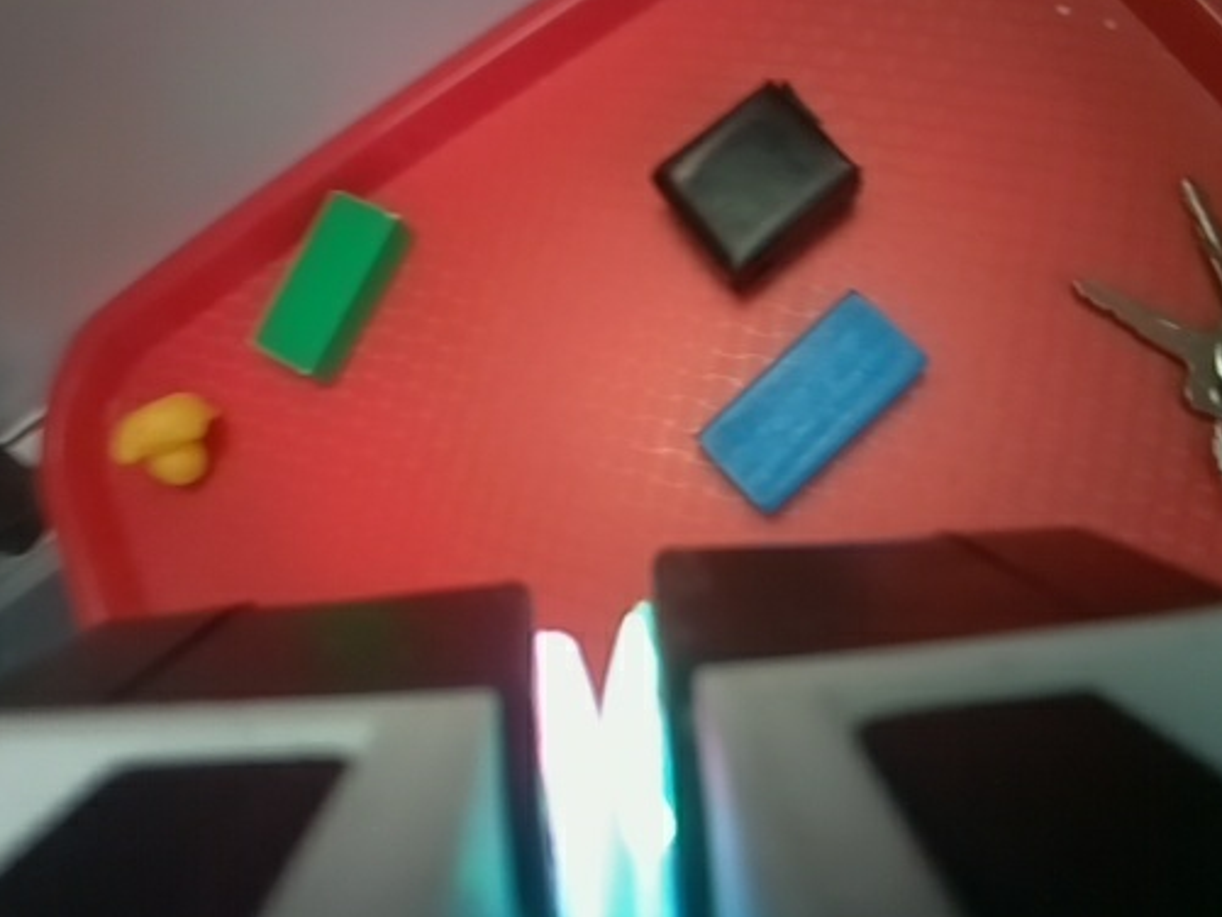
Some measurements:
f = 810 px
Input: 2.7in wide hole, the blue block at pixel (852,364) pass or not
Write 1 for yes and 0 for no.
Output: 1
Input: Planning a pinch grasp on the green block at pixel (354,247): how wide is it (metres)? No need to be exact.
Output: 0.03m wide.
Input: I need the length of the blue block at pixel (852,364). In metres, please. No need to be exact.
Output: Best guess, 0.06m.
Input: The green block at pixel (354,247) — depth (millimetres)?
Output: About 263mm from the camera.
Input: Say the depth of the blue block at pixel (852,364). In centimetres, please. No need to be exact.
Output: The blue block at pixel (852,364) sits about 22cm away.
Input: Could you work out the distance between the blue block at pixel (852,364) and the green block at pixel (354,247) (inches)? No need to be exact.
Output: About 6in, straight-line.
